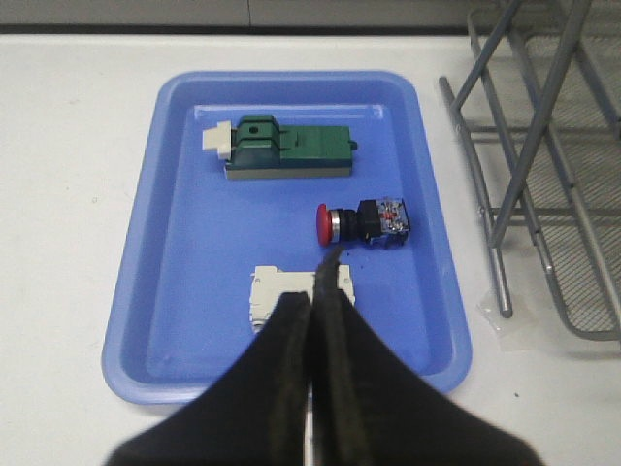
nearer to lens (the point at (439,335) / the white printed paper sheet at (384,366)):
Not found.
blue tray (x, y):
(174,242)
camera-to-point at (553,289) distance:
336 mm.
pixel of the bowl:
Not in view.
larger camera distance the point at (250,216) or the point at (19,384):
The point at (250,216).
